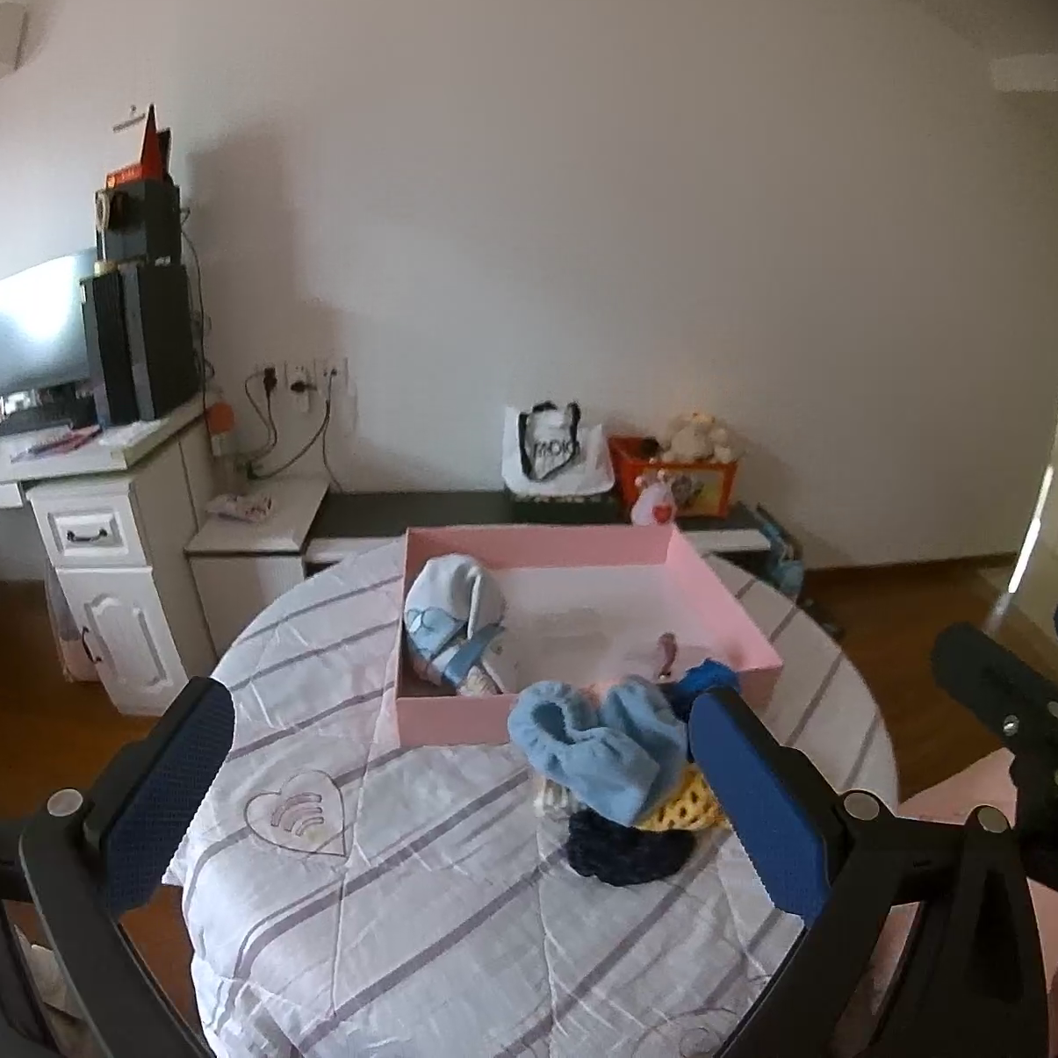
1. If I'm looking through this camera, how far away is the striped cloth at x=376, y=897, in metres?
The striped cloth at x=376, y=897 sits about 0.297 metres away.
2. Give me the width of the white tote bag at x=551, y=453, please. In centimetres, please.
Around 29.7 centimetres across.
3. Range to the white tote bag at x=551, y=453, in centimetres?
Looks like 154.5 centimetres.
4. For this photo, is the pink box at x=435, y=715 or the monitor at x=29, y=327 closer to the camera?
Should be the pink box.
